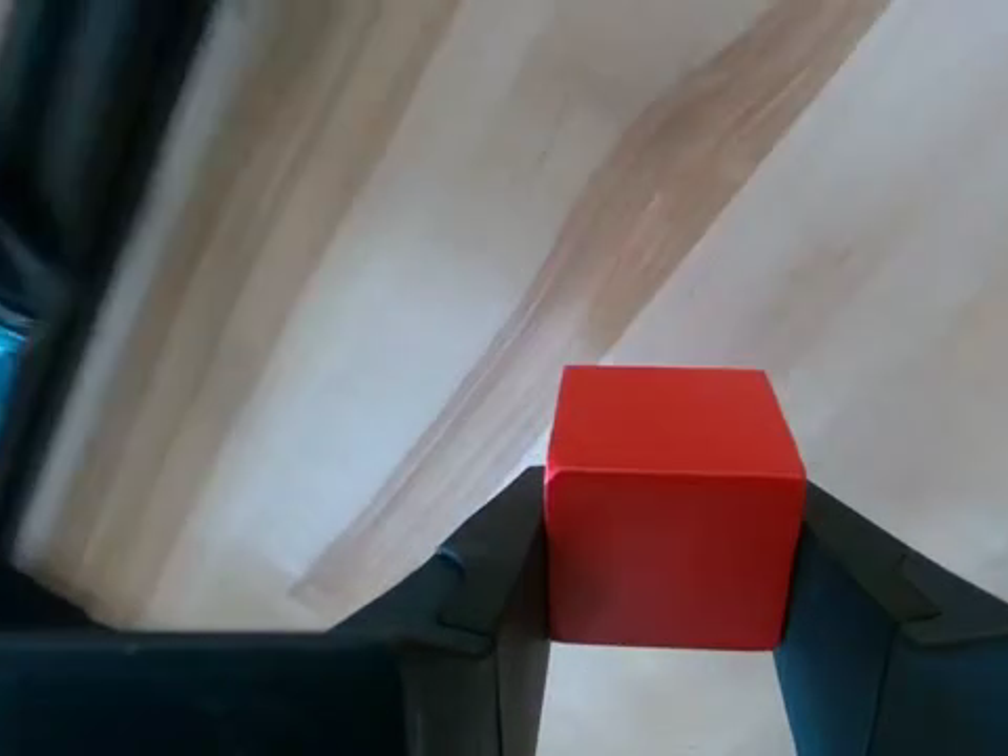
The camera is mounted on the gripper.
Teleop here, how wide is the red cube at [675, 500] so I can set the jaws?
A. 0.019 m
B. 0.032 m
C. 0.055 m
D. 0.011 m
B
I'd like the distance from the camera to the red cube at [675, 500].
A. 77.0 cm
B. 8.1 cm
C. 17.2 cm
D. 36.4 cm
B
